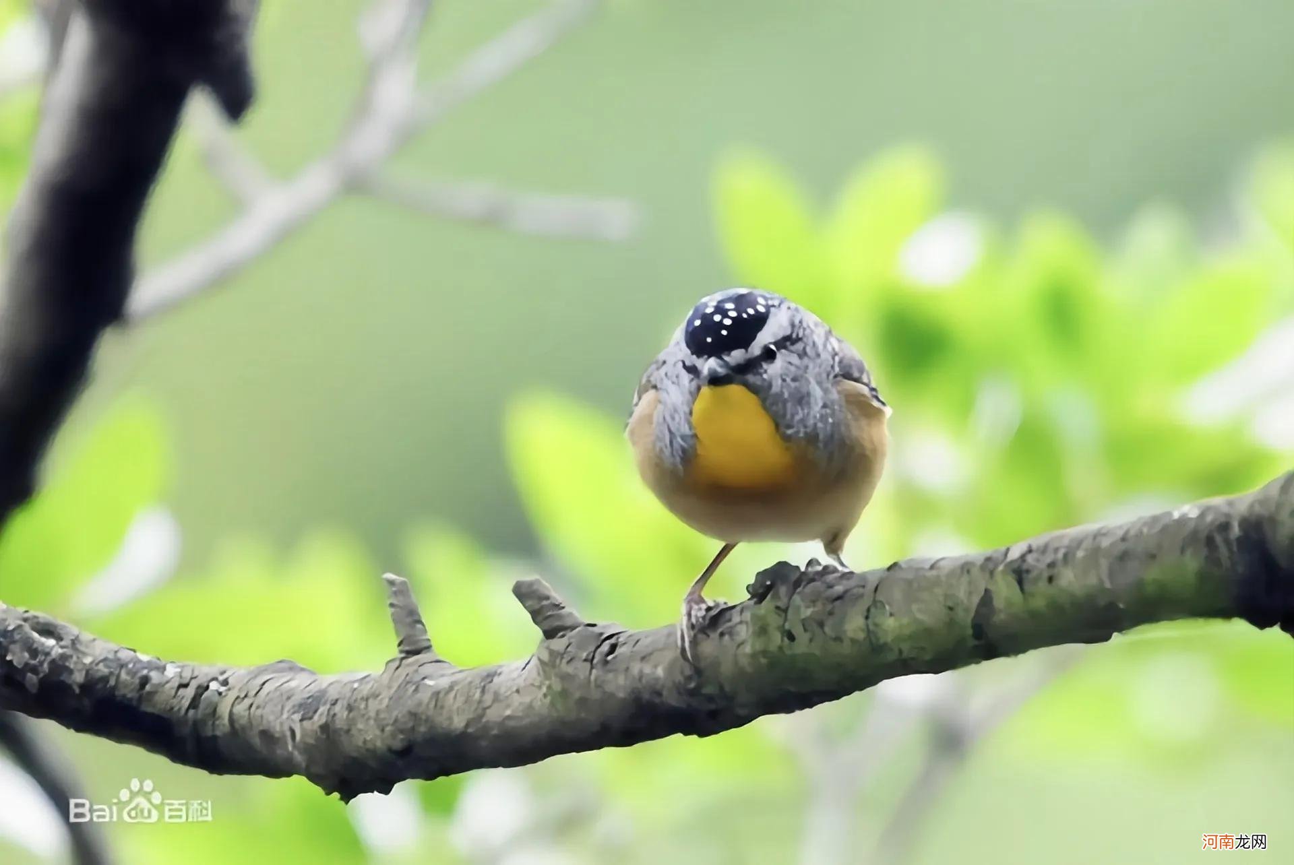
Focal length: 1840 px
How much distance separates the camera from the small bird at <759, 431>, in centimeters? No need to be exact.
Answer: ~30 centimeters
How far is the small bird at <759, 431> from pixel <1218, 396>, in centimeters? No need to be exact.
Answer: ~16 centimeters
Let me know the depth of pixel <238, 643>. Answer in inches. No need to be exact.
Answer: ~17 inches
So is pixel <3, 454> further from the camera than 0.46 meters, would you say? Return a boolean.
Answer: false
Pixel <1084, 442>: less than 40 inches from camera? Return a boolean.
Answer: true
